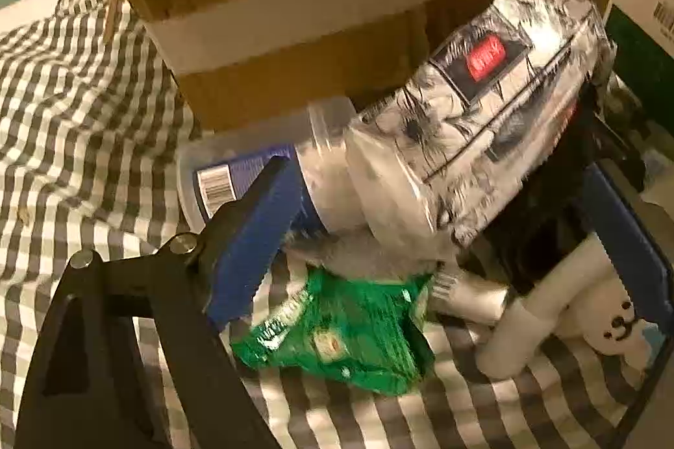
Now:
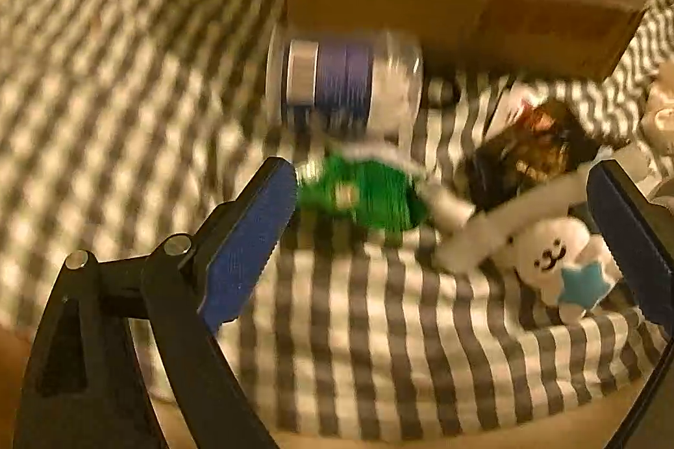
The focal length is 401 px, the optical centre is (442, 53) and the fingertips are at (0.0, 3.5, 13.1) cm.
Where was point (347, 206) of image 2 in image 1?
[334, 360]
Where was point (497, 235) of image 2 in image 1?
[548, 320]
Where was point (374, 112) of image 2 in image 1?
[327, 214]
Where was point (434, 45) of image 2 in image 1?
[382, 96]
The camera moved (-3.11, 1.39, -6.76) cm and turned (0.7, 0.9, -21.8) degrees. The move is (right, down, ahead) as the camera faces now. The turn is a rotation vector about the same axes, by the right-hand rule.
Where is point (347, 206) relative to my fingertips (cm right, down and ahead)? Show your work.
In image 1: (334, 360)
Lens distortion: too large to triangulate
Estimated depth ≈ 18.0 cm
Right of the camera ≈ -4.6 cm
Down from the camera ≈ 7.4 cm
Offset = (right, down, depth) − fingertips = (-4.6, 7.4, 18.0) − (0.0, 3.5, 13.1) = (-4.6, 3.9, 4.9) cm
Would the fingertips close on that exact spot? no
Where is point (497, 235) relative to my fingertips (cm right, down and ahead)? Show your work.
In image 1: (548, 320)
Lens distortion: too large to triangulate
Estimated depth ≈ 19.1 cm
Right of the camera ≈ 2.9 cm
Down from the camera ≈ 9.5 cm
Offset = (right, down, depth) − fingertips = (2.9, 9.5, 19.1) − (0.0, 3.5, 13.1) = (2.9, 6.0, 6.0) cm
Would the fingertips close on that exact spot? no
